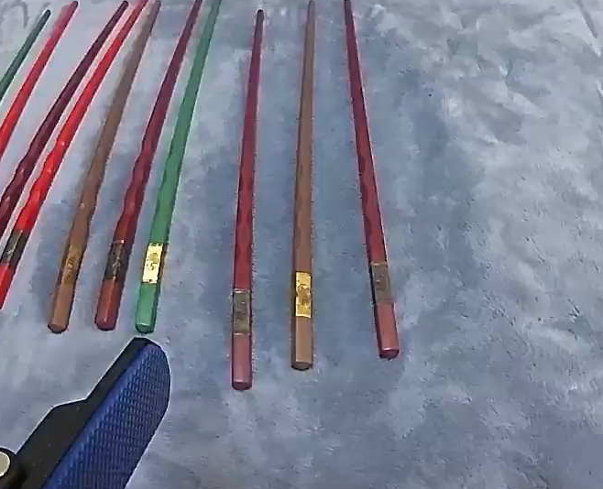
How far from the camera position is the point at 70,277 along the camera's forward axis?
23.2cm

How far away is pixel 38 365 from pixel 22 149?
130 millimetres

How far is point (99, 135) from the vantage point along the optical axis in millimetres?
287

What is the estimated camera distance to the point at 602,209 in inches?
9.56

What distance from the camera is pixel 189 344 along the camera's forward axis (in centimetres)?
21.8

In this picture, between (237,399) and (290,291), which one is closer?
(237,399)

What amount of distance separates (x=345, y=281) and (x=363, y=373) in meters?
0.041

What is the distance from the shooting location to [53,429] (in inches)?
3.38

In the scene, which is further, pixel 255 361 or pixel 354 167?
pixel 354 167

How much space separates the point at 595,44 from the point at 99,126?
12.15 inches

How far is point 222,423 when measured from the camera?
20.0 cm

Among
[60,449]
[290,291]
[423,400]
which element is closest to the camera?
[60,449]

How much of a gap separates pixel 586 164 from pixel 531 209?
0.155ft

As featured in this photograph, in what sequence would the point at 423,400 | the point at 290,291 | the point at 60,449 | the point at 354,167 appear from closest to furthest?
the point at 60,449
the point at 423,400
the point at 290,291
the point at 354,167

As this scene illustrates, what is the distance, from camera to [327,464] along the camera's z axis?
189 mm

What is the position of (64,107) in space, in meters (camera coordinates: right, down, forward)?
(-0.139, -0.074, 0.301)

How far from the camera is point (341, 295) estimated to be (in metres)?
0.228

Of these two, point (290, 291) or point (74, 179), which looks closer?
point (290, 291)

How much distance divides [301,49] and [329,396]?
20.3cm

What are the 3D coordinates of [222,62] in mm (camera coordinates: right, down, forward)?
(-48, -103, 314)

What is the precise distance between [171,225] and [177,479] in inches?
4.40

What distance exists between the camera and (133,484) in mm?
187

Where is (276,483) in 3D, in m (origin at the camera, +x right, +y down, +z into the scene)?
(-0.011, 0.083, 0.186)
